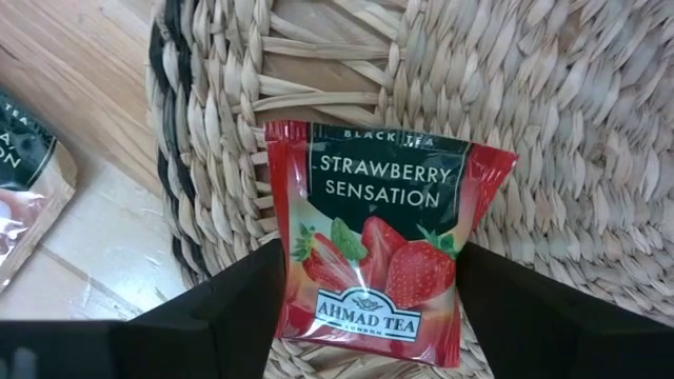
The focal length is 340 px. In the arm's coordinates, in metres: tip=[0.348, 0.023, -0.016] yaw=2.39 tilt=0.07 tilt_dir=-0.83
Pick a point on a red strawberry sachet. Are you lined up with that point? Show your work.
Red strawberry sachet: at (375, 258)
Going straight down, the gripper lands at: (371, 249)
Gap right in the picture ≈ 0.000 m
Gap up in the picture ≈ 0.008 m, after correcting for the viewing angle (in raw pixels, the point is below the landing spot)
Picture right, in the arm's axes = (cos(yaw), sin(yaw)) = (cos(2.39), sin(2.39)) = (-0.731, 0.683)
Picture up, in the arm's axes = (-sin(yaw), cos(yaw)) = (-0.683, -0.731)
Move = gap right * picture right + gap up * picture up = 0.000 * (-0.731, 0.683) + 0.008 * (-0.683, -0.731) = (-0.005, -0.006) m
New position = tip + move = (0.348, 0.023) + (-0.005, -0.006) = (0.343, 0.017) m
Distance to move = sqrt((-0.005)^2 + (-0.006)^2) = 0.008 m
Lined up (within 0.02 m)? 0.008 < 0.02, so yes
